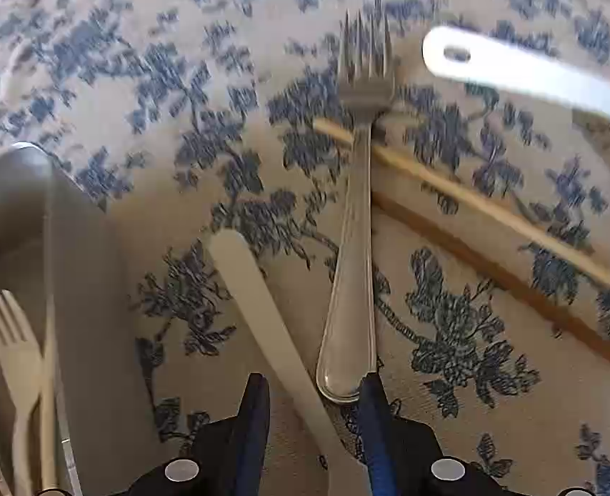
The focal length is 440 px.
* **point <256, 449>/the metal fork located at <353, 235> closer to camera:** point <256, 449>
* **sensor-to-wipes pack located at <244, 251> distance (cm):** Not in frame
